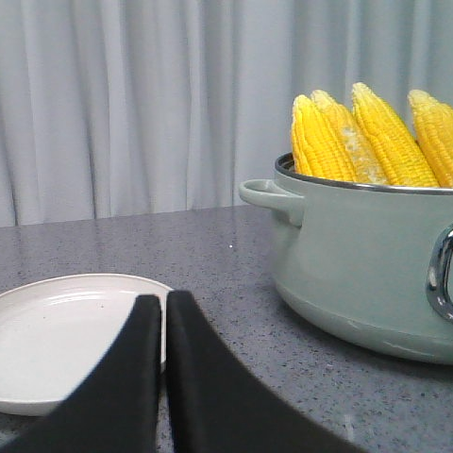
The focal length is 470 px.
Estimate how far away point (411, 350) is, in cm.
32.4
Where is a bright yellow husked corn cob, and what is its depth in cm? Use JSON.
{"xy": [405, 165], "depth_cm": 44.5}
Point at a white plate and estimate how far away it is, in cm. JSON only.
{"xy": [25, 346], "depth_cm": 38.8}
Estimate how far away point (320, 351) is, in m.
0.371
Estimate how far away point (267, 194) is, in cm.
36.7
